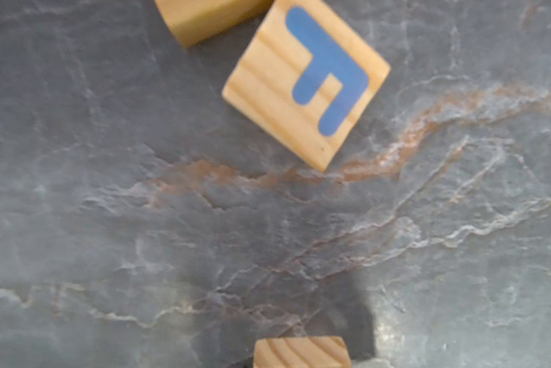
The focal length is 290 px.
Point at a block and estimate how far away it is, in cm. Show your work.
Position in the image: (307, 77)
Opposite edges: (253, 38), (363, 111)
Size in pixels = √((363 − 253)² + (111 − 38)²) = 132 px
True size ≈ 3.0 cm
Depth = focal length × true size / size in pixels = 290 × 3.0 / 132 = 6.6 cm
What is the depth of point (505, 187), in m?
0.098
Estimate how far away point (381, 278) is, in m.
0.100
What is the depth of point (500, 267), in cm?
10.5
